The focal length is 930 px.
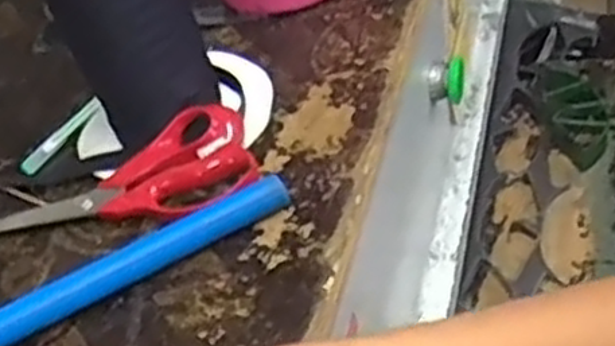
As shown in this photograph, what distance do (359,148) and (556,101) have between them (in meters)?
0.538

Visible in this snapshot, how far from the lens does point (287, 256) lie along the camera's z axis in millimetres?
516

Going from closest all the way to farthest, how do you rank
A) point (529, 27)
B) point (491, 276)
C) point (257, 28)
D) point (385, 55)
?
point (385, 55)
point (257, 28)
point (491, 276)
point (529, 27)

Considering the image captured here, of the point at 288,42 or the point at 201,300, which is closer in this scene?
the point at 201,300

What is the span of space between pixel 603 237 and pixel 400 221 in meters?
0.235

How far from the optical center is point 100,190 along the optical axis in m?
0.589

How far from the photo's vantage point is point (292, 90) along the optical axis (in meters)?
0.640

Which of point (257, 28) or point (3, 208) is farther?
point (257, 28)

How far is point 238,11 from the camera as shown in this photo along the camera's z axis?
74.1cm

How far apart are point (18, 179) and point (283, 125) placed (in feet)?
0.607

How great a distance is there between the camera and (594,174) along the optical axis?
3.231ft

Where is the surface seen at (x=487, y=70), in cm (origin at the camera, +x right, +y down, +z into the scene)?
(19.4, -11.0, 99.2)

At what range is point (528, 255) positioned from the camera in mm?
901

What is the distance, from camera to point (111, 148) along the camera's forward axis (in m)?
0.631

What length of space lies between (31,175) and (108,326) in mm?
167

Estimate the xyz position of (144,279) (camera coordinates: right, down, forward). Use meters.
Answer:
(-0.093, 0.061, 0.530)

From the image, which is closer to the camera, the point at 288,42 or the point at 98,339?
the point at 98,339

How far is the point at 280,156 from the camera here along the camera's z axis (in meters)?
0.585

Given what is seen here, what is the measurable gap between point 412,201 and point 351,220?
1.035 ft

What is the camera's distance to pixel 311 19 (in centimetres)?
70.9

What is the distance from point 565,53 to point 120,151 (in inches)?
28.58

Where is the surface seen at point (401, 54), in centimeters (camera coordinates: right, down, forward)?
(6.6, -8.3, 64.9)

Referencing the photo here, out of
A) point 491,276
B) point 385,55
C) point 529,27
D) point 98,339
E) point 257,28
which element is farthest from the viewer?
point 529,27
